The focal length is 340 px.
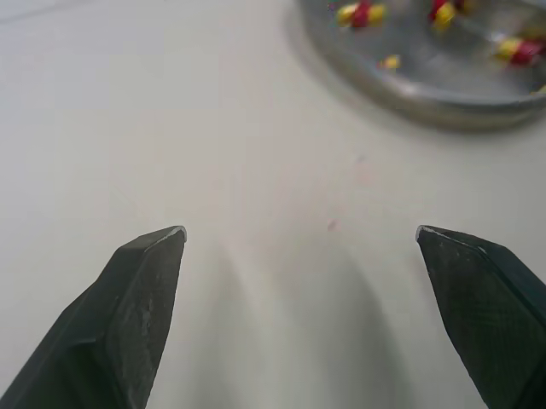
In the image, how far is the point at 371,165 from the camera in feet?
0.509

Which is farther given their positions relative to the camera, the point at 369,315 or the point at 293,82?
the point at 293,82

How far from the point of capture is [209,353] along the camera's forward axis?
0.375 feet

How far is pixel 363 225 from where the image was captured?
5.49 inches

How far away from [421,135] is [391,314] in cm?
9.1

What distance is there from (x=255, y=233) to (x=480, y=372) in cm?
8.9

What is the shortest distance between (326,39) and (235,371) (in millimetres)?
175

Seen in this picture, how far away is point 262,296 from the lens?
4.94 inches

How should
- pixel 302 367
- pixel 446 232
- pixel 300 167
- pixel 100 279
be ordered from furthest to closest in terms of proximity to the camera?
pixel 300 167, pixel 302 367, pixel 446 232, pixel 100 279

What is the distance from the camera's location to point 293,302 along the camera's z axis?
12.4cm

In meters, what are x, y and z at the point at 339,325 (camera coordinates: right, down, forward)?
(0.023, 0.043, 0.119)

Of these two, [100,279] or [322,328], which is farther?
[322,328]

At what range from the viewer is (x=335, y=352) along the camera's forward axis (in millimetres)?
114

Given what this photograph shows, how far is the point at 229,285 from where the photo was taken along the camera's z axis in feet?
0.420

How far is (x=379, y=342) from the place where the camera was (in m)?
0.115

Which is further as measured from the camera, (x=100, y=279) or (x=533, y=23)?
(x=533, y=23)

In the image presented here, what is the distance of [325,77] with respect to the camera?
190 millimetres

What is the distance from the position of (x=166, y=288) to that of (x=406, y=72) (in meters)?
0.171

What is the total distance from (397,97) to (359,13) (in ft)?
0.264

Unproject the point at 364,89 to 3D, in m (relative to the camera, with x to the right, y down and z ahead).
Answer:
(0.048, -0.062, 0.181)

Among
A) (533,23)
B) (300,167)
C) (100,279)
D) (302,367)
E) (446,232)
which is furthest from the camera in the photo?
(533,23)

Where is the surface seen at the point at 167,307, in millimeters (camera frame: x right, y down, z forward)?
(-27, 26, 85)

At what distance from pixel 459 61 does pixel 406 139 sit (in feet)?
0.224
